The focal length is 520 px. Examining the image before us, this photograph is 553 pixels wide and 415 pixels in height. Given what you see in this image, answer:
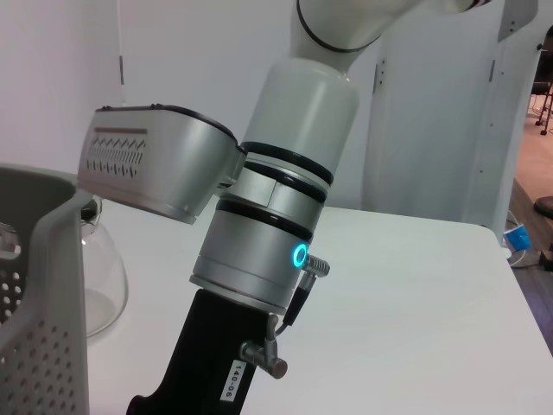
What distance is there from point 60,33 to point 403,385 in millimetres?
562

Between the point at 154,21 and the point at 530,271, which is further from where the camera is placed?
the point at 530,271

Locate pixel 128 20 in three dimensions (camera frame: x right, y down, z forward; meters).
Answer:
(-0.212, -0.283, 0.788)

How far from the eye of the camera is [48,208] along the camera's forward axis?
32.2 cm

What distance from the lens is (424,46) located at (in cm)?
79.3

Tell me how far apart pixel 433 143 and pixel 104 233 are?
0.56 metres

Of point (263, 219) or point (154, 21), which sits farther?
point (154, 21)

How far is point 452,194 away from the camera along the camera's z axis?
2.894 ft

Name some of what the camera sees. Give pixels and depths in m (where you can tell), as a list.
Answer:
- bin (42, 303): 0.248 m
- clear glass dome (98, 284)

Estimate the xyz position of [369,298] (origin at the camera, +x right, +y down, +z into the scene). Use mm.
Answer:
(106, 96, 573)

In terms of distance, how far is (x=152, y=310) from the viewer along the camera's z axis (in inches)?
20.80

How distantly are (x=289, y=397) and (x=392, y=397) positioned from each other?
85 mm

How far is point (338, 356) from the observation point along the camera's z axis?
0.48 meters

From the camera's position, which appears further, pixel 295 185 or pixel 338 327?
pixel 338 327

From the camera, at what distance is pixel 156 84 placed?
819 mm

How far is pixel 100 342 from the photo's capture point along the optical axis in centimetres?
47.7

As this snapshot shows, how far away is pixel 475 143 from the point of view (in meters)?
0.85

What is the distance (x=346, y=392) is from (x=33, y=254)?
28.6 cm
